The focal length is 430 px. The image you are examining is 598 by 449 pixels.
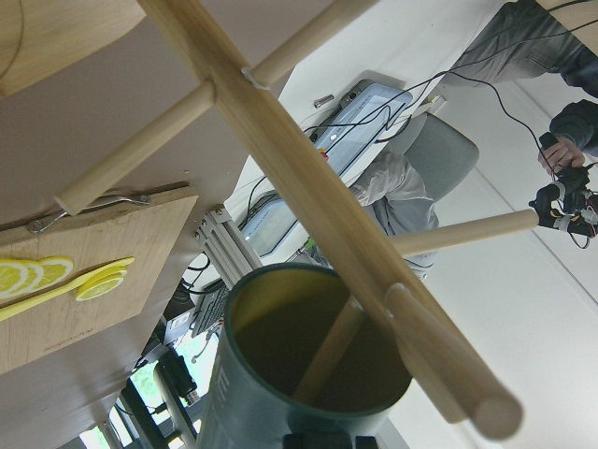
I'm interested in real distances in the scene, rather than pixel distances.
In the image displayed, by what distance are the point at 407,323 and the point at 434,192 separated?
1.794 metres

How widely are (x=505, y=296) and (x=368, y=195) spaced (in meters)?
1.505

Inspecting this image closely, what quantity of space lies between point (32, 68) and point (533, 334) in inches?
105.79

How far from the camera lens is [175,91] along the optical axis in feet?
1.207

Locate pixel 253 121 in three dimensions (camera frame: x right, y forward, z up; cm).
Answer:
(-1.9, 18.1, 4.4)

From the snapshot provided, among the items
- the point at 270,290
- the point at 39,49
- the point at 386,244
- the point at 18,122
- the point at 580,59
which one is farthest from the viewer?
the point at 580,59

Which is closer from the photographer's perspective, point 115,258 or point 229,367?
point 229,367

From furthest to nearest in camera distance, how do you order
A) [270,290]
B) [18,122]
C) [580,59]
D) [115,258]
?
[580,59]
[115,258]
[18,122]
[270,290]

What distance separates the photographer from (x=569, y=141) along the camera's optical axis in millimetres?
991

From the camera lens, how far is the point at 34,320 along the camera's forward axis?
1.704 ft

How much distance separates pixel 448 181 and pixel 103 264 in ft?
5.021

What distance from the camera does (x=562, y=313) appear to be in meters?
2.291

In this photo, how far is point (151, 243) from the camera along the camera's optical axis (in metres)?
0.542

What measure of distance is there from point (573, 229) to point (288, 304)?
2.998 ft

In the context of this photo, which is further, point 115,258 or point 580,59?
point 580,59

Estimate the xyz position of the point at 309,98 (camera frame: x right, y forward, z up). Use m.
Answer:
(0.018, 0.740, 0.218)

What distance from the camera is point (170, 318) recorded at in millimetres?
1095

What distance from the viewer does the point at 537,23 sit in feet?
3.459

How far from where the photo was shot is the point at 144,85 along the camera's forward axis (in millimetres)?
341

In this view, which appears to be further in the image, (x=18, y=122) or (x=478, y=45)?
(x=478, y=45)

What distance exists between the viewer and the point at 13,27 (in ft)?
0.775

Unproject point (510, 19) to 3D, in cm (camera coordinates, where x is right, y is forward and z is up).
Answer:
(52.6, 107.5, 51.5)

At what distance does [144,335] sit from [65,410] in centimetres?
34.1
